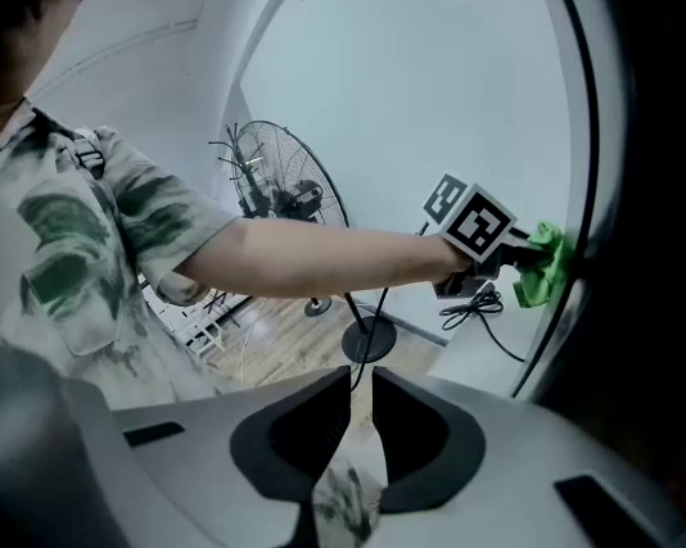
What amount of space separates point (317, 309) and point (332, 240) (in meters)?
1.702

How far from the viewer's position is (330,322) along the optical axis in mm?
1682

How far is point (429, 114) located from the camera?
465mm

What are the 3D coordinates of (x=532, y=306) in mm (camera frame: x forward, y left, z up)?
(224, -301, -51)

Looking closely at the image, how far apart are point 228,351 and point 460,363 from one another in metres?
2.200

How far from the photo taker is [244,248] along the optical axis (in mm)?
222

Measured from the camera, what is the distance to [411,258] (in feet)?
0.757

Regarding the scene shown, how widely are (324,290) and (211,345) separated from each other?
2479mm

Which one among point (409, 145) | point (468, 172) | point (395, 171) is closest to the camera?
point (468, 172)

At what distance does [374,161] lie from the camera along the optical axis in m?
0.729

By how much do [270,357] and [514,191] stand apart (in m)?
1.894

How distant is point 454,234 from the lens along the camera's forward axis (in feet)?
0.594

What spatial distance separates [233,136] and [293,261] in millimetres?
1576

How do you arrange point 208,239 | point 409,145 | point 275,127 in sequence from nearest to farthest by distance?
point 208,239 < point 409,145 < point 275,127

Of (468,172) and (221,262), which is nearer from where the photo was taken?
(221,262)

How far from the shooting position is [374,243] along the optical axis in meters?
0.233

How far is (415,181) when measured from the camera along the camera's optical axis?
25.60 inches

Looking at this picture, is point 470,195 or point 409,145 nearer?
point 470,195

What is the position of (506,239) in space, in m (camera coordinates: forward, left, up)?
(0.184, -0.195, 0.043)

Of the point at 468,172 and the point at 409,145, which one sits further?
the point at 409,145

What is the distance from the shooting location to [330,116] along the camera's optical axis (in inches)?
29.04

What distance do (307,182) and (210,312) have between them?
7.734 ft

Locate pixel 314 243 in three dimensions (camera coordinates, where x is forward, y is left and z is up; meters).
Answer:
(0.229, 0.034, 0.037)
